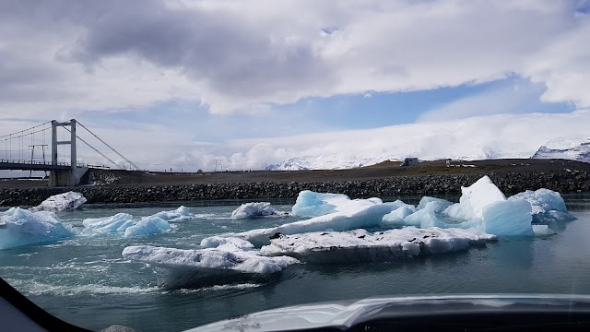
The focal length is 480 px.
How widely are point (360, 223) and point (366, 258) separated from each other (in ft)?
12.2

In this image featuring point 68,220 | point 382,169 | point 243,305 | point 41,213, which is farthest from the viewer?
point 382,169

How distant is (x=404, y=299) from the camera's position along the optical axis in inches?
69.2

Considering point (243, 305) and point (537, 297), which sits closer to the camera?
point (537, 297)

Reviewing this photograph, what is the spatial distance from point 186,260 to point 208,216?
12.3m

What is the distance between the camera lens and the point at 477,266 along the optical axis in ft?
25.8

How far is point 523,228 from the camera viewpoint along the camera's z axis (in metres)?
10.9

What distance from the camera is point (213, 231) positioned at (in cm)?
1298

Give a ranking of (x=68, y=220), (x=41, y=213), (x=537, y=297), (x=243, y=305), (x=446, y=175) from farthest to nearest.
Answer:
(x=446, y=175), (x=68, y=220), (x=41, y=213), (x=243, y=305), (x=537, y=297)

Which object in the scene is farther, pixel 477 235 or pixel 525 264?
pixel 477 235

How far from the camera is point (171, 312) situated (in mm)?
5539

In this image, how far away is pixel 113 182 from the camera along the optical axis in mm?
45156

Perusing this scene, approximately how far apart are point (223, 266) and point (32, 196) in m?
32.5

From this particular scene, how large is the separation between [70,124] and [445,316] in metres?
52.5

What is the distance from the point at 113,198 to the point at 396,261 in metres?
27.8

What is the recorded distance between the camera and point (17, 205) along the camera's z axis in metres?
32.6

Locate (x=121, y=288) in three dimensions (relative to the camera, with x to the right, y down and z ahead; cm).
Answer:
(-244, 172, 674)

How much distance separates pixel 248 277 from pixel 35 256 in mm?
5426

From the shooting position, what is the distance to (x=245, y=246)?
9.11 meters

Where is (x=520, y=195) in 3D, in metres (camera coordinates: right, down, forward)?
(7.95, 1.06, 16.89)

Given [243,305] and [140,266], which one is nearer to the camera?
[243,305]

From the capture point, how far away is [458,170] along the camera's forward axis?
41.5 m

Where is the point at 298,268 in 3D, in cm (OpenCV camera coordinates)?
(5, 168, 783)
